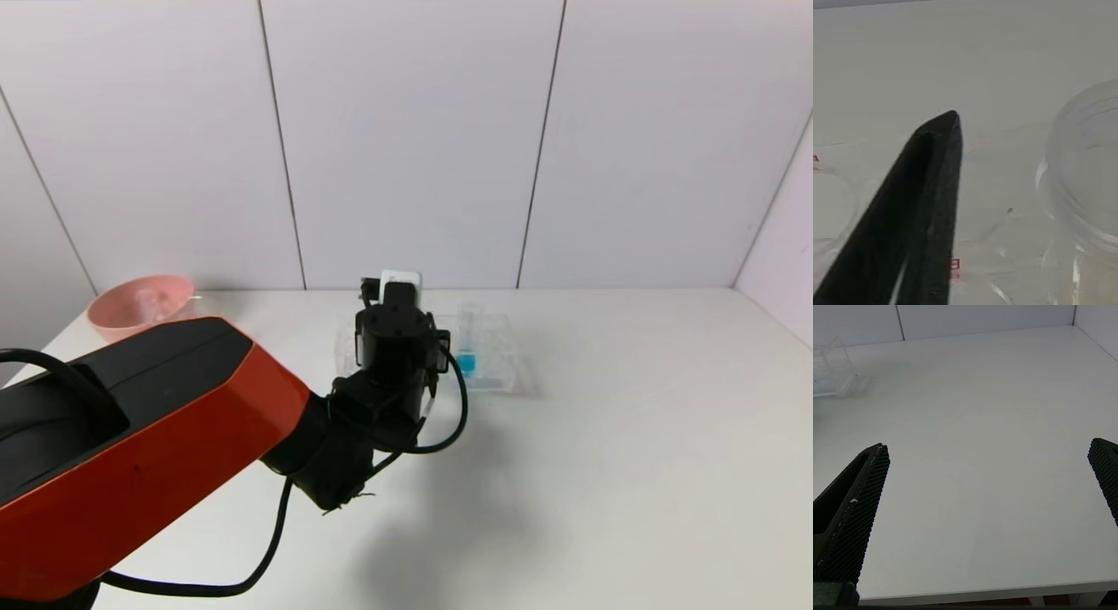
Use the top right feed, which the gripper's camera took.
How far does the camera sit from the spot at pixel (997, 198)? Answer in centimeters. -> Approximately 24.6 cm
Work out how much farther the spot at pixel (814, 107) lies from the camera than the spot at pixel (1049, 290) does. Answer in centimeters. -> Approximately 8.3 cm
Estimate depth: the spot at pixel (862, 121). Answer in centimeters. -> Approximately 28.9 cm
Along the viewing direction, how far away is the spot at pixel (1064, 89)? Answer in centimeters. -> Approximately 28.8 cm
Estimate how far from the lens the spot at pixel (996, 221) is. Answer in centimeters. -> Approximately 23.9 cm
